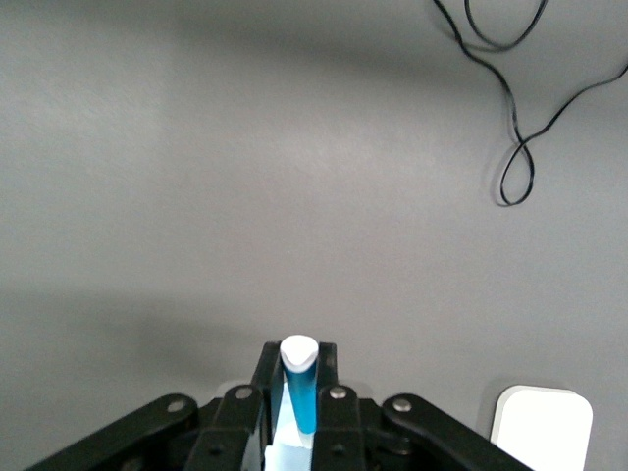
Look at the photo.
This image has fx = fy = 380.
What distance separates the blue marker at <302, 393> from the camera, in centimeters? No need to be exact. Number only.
15
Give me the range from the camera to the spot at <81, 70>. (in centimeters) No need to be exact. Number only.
37
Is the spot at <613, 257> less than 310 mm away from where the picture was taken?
no
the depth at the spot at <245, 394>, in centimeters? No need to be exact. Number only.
12
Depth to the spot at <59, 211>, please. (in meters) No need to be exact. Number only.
0.38
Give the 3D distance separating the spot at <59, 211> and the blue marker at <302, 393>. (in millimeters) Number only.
353
